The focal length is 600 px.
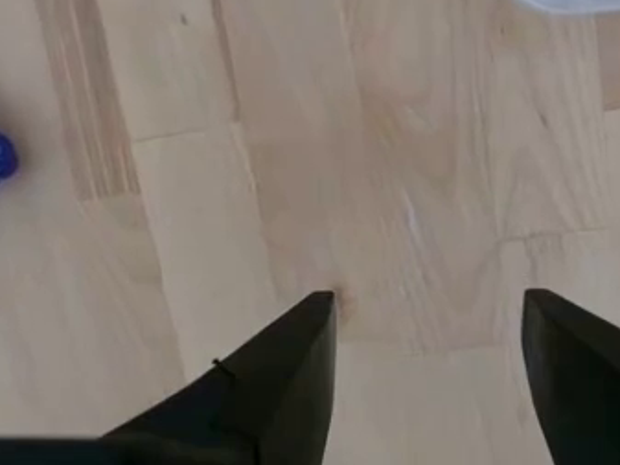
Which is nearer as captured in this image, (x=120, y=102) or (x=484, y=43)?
(x=484, y=43)

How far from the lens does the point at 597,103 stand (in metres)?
0.217

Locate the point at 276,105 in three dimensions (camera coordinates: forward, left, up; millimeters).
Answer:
(234, 12, 50)

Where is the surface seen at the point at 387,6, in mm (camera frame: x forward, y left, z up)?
(219, -30, 86)

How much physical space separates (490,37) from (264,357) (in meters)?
0.181

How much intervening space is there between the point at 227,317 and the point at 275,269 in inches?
1.19

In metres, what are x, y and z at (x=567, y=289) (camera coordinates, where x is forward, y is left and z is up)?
(0.236, -0.107, -0.024)

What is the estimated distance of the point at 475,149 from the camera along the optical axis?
22.7 cm

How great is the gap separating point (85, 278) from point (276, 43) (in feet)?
0.419

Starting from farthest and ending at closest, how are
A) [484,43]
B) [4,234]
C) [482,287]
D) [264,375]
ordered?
[4,234]
[482,287]
[484,43]
[264,375]

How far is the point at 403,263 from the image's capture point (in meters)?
0.242

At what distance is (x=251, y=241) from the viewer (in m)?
0.248

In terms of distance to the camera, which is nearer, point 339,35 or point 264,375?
point 264,375

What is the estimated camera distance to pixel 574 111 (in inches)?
8.61

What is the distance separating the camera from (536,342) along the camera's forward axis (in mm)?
93

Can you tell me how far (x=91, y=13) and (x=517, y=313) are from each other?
208mm

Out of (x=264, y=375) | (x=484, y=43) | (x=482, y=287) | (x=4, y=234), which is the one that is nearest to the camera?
(x=264, y=375)

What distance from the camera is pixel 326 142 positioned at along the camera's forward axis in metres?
0.234

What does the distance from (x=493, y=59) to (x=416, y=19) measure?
33mm

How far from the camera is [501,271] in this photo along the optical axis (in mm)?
237

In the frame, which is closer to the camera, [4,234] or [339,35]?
[339,35]

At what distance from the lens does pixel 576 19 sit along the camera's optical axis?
21.1 cm

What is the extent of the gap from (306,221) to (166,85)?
0.252ft
